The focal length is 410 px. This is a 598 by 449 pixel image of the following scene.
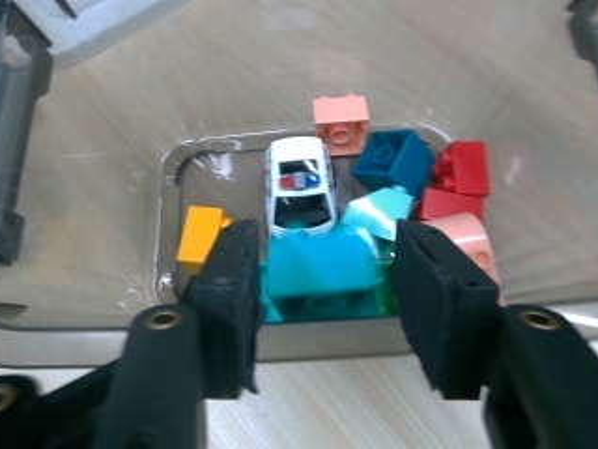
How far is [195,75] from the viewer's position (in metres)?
0.293

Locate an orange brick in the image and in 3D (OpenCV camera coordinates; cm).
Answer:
[200, 234], at (-5.2, 0.5, 21.6)

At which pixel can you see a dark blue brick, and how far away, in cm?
[391, 161], 23.3 cm

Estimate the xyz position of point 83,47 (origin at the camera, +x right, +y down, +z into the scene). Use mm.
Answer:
(-160, -131, 296)

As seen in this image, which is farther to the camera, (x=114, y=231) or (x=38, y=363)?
(x=114, y=231)

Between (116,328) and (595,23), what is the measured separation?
0.654 ft

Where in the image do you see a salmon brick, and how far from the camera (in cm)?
(341, 122), 23.7 cm

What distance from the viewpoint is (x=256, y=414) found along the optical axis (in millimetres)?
220

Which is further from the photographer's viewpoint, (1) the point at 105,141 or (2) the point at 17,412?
(1) the point at 105,141

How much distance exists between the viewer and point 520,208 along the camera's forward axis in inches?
10.06

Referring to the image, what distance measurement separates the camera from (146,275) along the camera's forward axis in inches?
9.70

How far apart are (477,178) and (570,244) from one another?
0.081 metres

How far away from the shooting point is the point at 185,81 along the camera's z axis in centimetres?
29.2

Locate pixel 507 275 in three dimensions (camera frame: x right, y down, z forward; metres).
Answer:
(0.124, 0.031, 0.242)

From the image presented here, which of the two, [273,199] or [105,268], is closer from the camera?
[273,199]

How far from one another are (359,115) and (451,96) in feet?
0.287

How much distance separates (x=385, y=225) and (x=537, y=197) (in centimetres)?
11.7

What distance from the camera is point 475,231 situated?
0.198m

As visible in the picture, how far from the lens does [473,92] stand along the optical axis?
0.930 feet

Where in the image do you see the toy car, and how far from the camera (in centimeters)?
(301, 182), 21.5 centimeters

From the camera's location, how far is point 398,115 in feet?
0.913

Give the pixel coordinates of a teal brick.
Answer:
(318,268)
